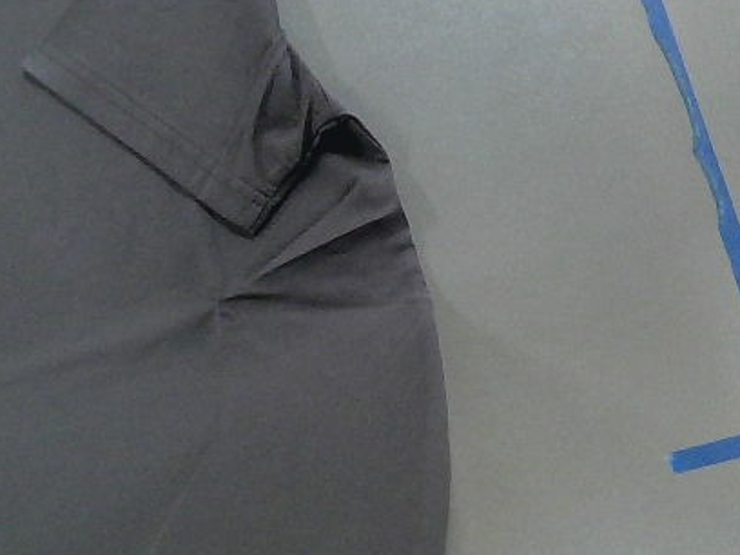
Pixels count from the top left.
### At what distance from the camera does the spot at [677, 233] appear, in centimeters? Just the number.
39.9

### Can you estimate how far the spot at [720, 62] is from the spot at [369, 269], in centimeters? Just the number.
20.0

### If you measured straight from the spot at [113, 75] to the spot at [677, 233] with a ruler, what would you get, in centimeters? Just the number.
28.9

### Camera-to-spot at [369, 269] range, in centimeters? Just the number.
39.2

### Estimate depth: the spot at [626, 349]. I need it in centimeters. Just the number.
39.1

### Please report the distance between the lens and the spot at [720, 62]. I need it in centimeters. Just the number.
41.3

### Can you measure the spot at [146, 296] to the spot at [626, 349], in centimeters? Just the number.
22.7

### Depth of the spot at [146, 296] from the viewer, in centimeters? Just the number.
39.8

